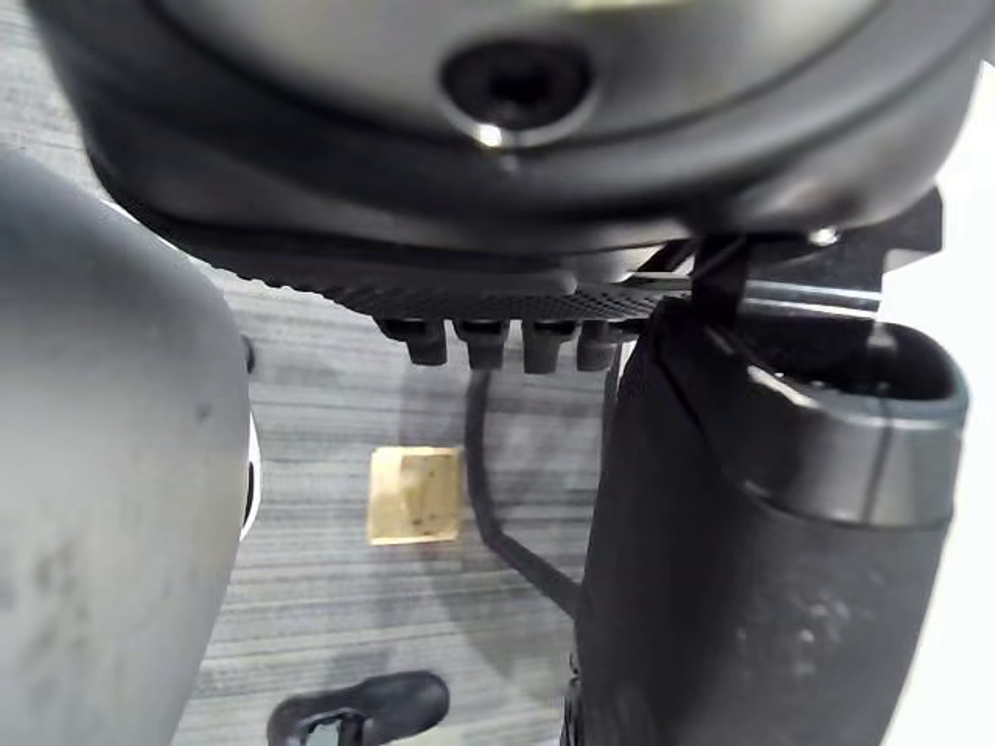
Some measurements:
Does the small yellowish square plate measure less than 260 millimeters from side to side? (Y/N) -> Y.
